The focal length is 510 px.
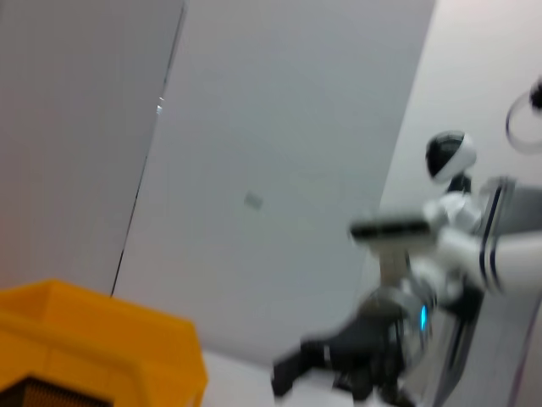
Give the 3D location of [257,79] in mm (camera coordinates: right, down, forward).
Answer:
(-14, -216, 887)

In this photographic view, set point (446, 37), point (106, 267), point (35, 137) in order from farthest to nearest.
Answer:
point (446, 37) > point (106, 267) > point (35, 137)

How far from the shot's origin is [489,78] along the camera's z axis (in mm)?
1953

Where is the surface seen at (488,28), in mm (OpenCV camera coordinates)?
(834, -662, 1949)

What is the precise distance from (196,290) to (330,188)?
290 mm

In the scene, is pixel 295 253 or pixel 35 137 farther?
pixel 295 253

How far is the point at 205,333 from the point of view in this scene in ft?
2.918

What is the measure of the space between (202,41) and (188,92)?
92mm

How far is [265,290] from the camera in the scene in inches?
34.70

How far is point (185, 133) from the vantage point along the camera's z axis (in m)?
0.895

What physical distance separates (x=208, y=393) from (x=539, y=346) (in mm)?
1552

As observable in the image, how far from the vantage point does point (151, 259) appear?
89.7 cm

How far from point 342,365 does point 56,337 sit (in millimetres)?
258

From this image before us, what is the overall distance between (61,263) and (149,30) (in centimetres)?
35.3

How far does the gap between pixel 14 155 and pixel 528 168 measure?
192.4cm

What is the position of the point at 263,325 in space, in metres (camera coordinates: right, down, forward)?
(-0.003, 0.205, 0.881)

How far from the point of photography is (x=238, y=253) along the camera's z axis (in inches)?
34.87

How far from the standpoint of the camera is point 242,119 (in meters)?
0.888

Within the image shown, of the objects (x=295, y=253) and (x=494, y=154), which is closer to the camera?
(x=295, y=253)

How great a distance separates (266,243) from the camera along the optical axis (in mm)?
882

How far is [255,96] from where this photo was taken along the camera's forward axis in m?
0.886

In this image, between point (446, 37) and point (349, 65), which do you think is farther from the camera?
point (446, 37)

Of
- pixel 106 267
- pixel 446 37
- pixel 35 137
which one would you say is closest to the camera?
pixel 35 137
